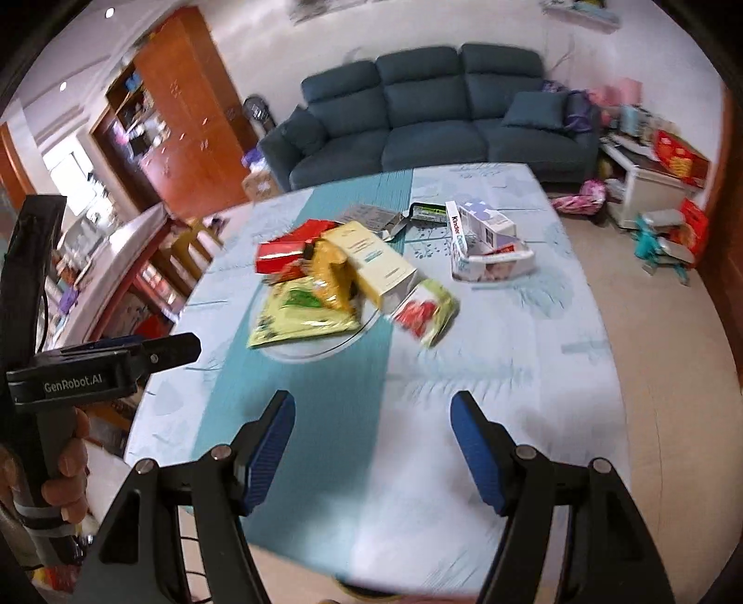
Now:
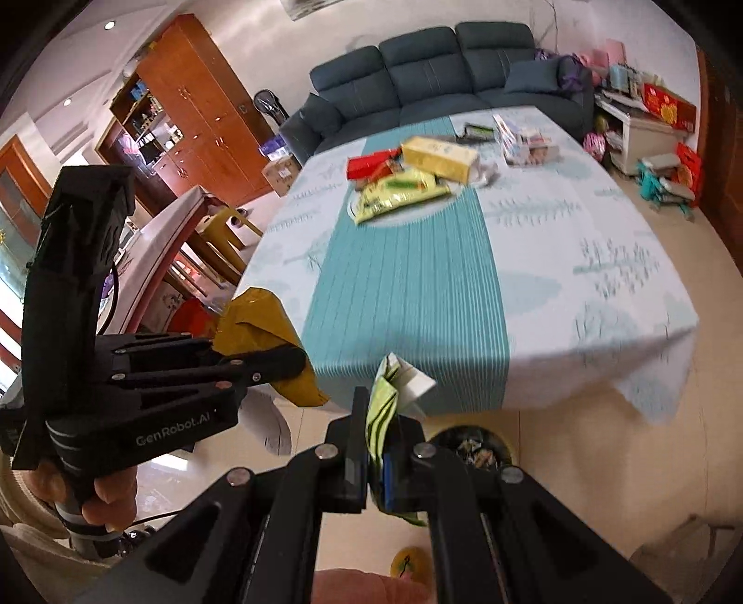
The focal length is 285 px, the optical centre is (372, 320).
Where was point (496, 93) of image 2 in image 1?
[494, 123]
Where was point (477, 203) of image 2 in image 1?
[386, 351]
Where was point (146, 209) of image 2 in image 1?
[132, 201]
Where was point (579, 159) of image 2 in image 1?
[561, 268]
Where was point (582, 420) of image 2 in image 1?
hidden
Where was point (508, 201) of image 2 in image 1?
[428, 355]
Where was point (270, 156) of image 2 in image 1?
[252, 166]
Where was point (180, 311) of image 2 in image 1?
[144, 323]
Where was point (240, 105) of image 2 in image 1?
[229, 109]
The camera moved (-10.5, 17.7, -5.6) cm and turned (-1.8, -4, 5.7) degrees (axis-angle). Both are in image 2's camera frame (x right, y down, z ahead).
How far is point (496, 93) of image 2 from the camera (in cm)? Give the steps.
In image 1: (494, 123)
Lens distortion: too large to triangulate
Depth by eye ≈ 125.7 cm
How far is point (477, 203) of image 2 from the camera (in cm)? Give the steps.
In image 1: (386, 351)
Lens distortion: too large to triangulate
Depth by eye ≈ 34.6 cm
